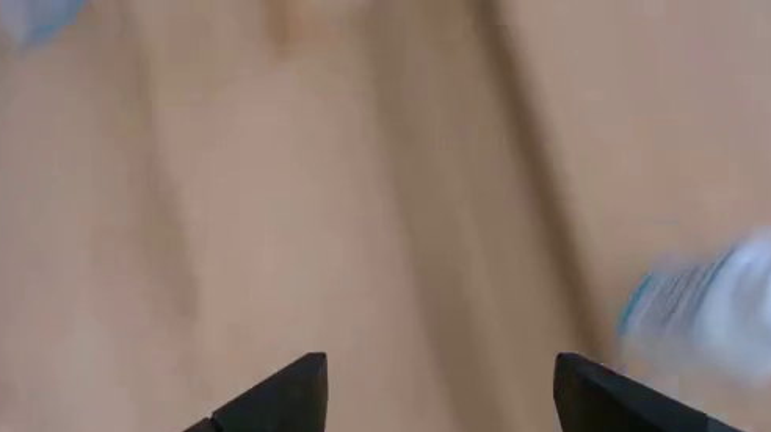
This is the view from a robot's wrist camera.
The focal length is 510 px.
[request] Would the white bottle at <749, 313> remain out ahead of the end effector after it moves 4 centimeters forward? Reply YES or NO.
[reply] YES
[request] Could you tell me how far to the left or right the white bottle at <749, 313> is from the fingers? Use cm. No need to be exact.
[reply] 11 right
